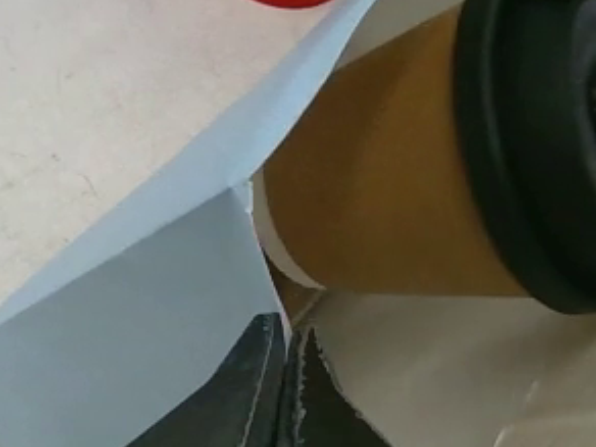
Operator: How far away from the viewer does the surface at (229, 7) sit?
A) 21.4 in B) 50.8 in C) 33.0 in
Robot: A)
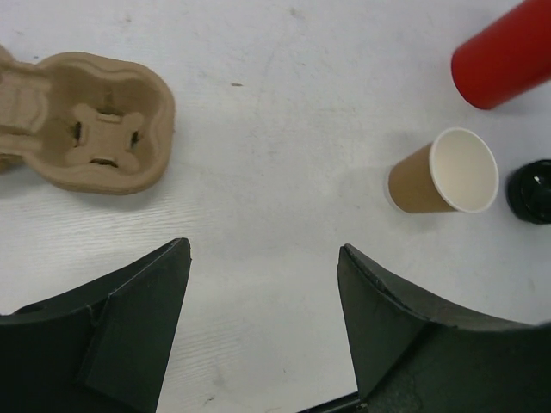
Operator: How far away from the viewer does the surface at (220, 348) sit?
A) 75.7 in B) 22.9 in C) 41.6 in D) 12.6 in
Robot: D)
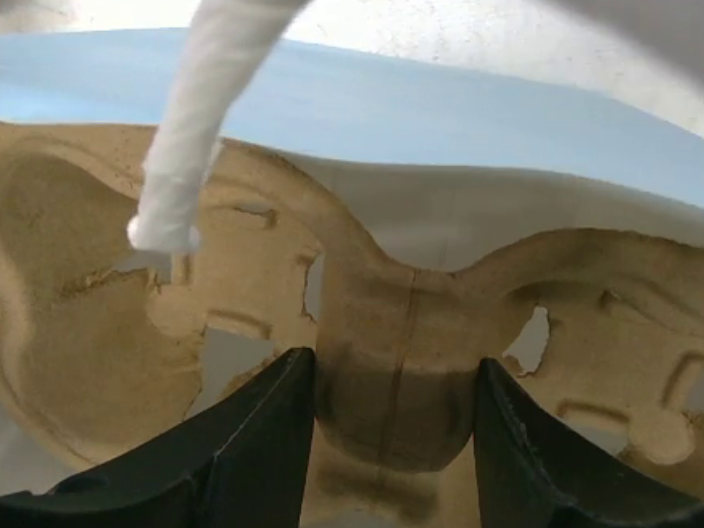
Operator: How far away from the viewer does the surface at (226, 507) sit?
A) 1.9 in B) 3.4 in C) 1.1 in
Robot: B)
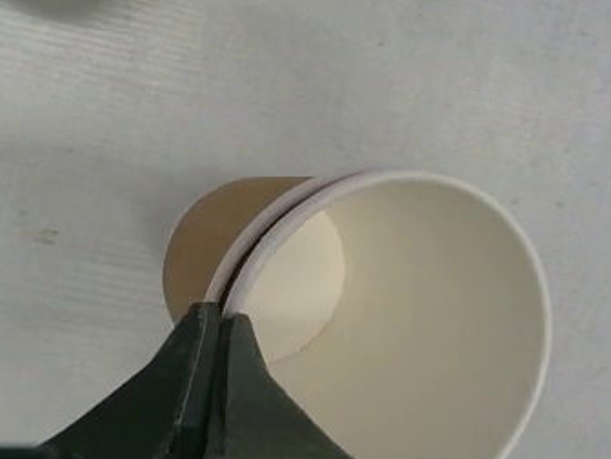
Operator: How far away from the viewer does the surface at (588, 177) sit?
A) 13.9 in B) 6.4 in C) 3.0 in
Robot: A)
